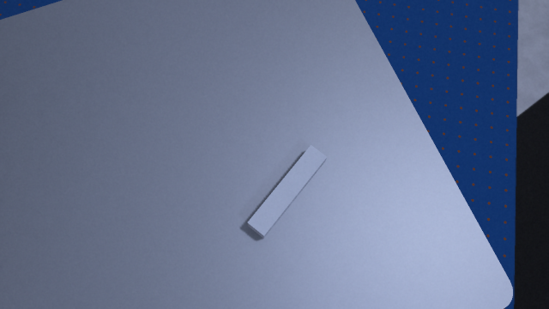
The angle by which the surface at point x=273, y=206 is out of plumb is 90 deg.
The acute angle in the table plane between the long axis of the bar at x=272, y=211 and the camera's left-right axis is 52 deg.
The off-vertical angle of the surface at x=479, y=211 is 90 deg.
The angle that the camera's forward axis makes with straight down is 19 deg.
